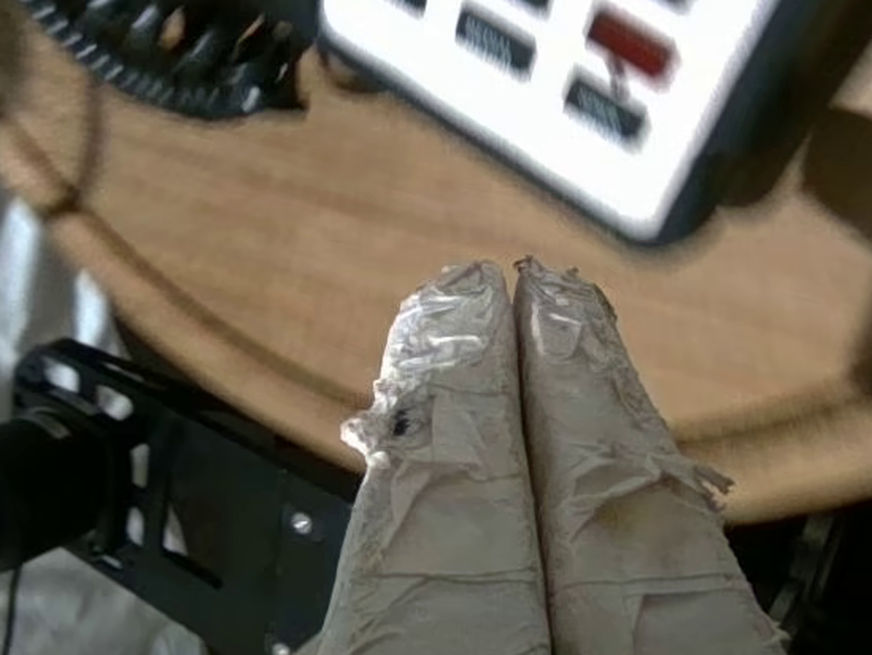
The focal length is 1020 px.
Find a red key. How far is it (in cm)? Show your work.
Pixel: (617, 34)
Edge pixels: (592, 23), (668, 65)
Size in the image = sqrt((668 - 592)**2 + (65 - 23)**2) = 87 px
Physical size ~ 1.3 cm
Depth = focal length * physical size / size in the image = 1020 * 1.3 / 87 = 15.2 cm
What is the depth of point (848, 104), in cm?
17.3
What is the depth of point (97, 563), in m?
0.678
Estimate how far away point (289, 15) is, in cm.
19.3
